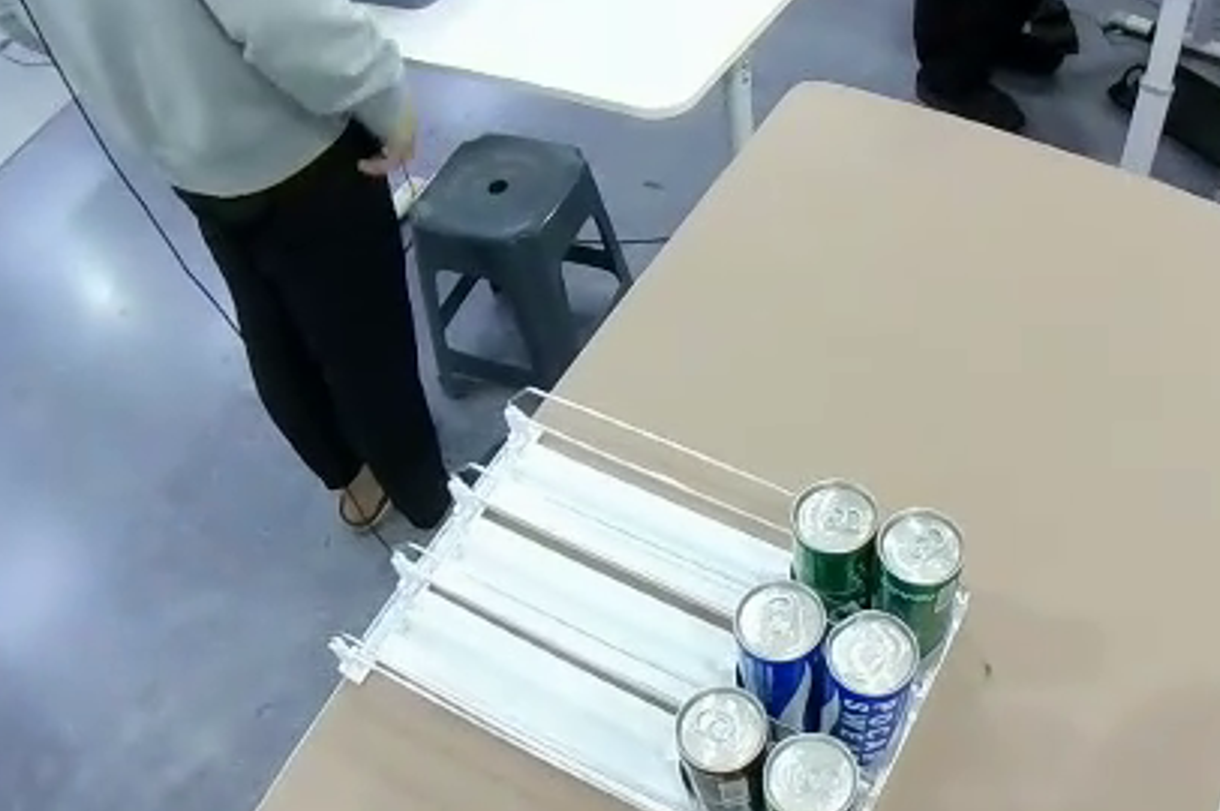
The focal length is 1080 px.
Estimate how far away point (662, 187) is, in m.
2.362
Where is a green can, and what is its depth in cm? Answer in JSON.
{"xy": [924, 548], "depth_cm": 62.4}
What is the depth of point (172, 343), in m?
2.128
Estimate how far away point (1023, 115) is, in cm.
251.3
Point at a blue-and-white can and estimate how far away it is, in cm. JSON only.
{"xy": [869, 647], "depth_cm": 59.2}
